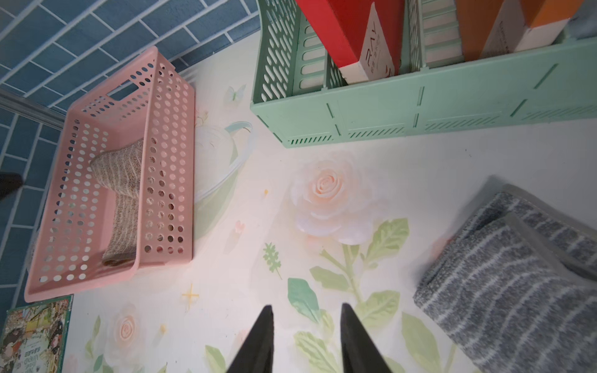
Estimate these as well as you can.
Reading the image from its top edge downward, does the yellow cross at (189, 294) come before the book at (357, 27)?
A: no
B: yes

A: no

Advising a photographer using on-camera flash on two matching objects: which risks being overexposed, the book at (357, 27) or the yellow cross at (189, 294)?
A: the book
B: the yellow cross

A: the book

Is it untrue that the yellow cross at (189, 294) is not right of the book at (357, 27)?
A: no
B: yes

A: no

To carry the yellow cross at (189, 294) over to the book at (357, 27), should the arm head toward the left side of the frame?
A: no
B: yes

A: no

